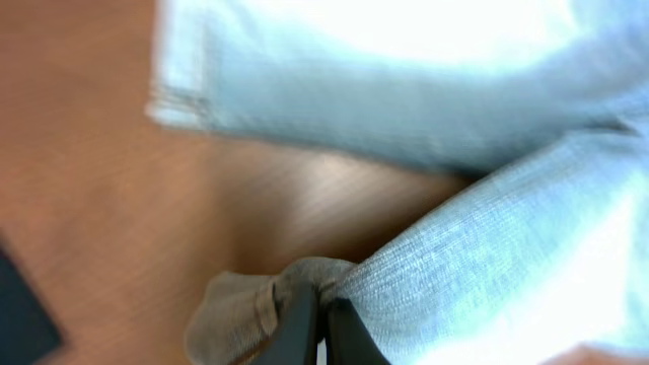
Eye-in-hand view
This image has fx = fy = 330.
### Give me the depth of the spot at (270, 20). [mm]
248 mm from the camera.

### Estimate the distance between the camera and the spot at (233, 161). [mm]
Close to 240 mm.

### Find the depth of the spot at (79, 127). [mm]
233 mm.

